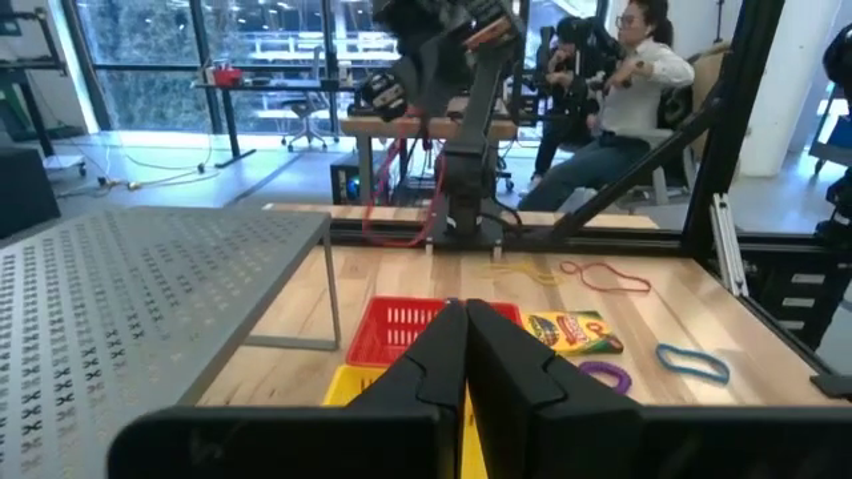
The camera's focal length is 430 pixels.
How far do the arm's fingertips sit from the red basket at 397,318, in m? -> 0.357 m
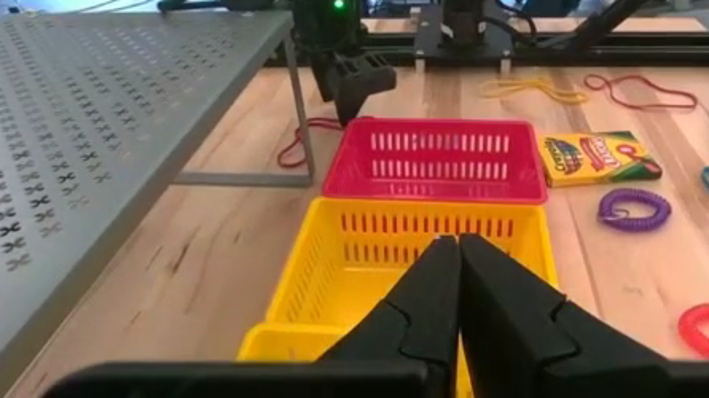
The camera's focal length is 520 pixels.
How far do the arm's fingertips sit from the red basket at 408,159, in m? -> 0.342 m
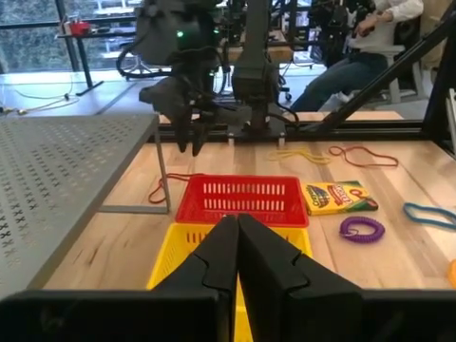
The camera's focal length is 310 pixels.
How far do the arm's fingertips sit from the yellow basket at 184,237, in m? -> 0.260 m
